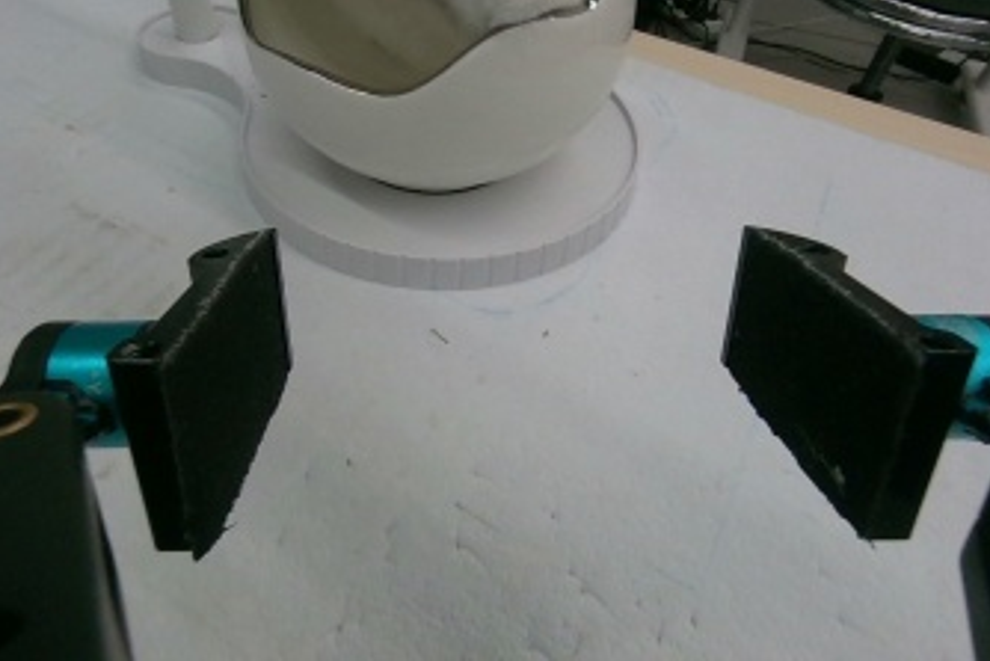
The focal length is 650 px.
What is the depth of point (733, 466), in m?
0.186
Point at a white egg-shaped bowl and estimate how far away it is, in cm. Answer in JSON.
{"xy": [437, 108], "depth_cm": 18.4}
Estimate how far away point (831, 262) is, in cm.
9.4
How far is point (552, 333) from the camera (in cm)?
21.7
